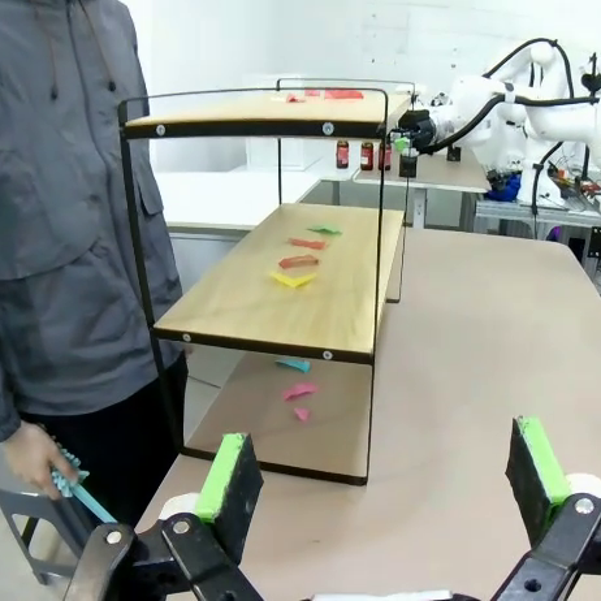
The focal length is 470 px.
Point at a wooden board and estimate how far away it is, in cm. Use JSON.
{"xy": [329, 444], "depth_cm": 50.0}
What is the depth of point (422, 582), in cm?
34.6
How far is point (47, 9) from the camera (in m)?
0.419
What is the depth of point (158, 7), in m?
1.656
